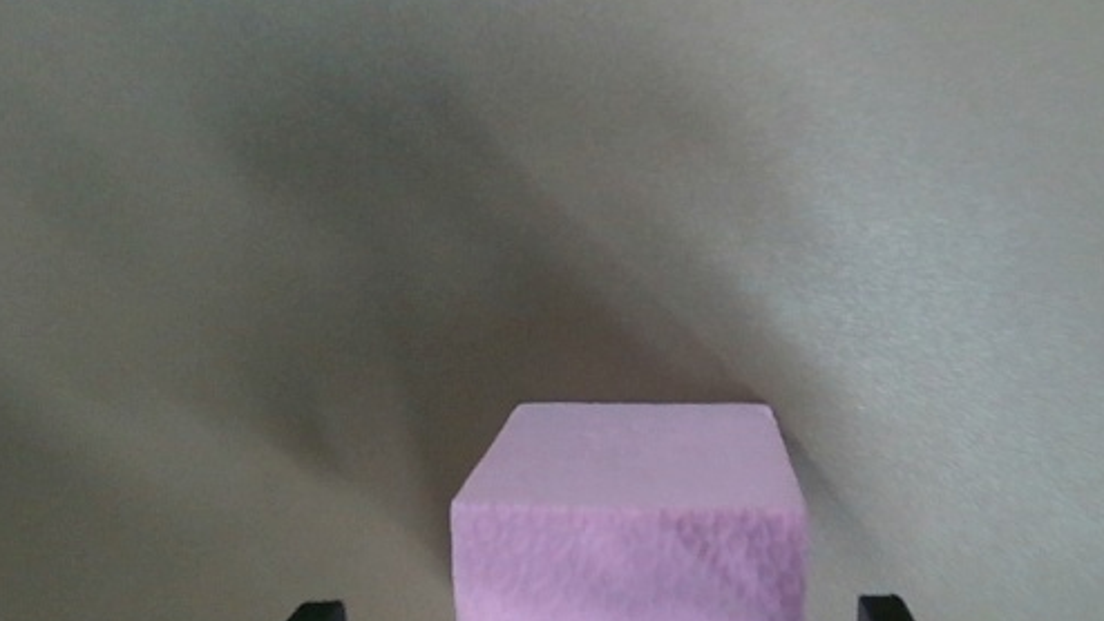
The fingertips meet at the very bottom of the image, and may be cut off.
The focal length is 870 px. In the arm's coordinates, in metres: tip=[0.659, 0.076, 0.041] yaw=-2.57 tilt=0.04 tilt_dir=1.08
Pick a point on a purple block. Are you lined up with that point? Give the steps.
Purple block: pixel (629, 537)
Going straight down, the gripper lands at: (605, 608)
Gap right in the picture: about 0.007 m
Gap up in the picture: about 0.025 m
Picture right, in the arm's axes = (cos(yaw), sin(yaw)) = (cos(-2.57), sin(-2.57)) = (-0.841, -0.541)
Picture up, in the arm's axes = (-sin(yaw), cos(yaw)) = (0.541, -0.841)
Move = gap right * picture right + gap up * picture up = 0.007 * (-0.841, -0.541) + 0.025 * (0.541, -0.841) = (0.008, -0.025) m
Goal = tip + move = (0.659, 0.076) + (0.008, -0.025) = (0.667, 0.051) m
Distance to move = sqrt(0.008^2 + (-0.025)^2) = 0.026 m
Lined up (within 0.02 m)? 0.026 >= 0.02, so no
